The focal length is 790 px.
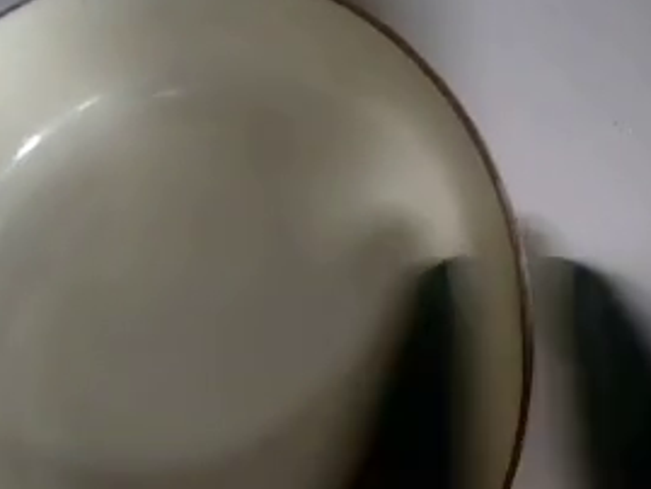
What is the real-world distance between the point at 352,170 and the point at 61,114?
66 millimetres

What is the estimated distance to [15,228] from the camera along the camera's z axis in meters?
0.177

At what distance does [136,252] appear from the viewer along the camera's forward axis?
16.9 cm

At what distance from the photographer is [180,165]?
16.8 cm

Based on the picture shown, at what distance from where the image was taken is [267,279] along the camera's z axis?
15.8 centimetres

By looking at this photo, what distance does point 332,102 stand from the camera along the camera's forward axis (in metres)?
0.151

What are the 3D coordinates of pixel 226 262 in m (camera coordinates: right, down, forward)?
(-0.019, 0.004, 0.162)

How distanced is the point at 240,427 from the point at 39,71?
0.270 ft

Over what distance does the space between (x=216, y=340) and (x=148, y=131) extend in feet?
0.149

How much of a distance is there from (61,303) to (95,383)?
1.8cm

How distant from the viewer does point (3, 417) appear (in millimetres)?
170

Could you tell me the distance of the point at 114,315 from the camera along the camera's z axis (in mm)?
169

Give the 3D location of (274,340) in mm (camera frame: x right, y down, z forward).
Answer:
(-9, 19, 156)

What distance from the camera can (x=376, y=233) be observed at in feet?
0.481

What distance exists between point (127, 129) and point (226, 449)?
69 millimetres

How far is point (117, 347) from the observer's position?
0.167m

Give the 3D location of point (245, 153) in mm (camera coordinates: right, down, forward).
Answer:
(-15, -18, 162)

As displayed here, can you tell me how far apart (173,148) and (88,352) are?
4.5 cm
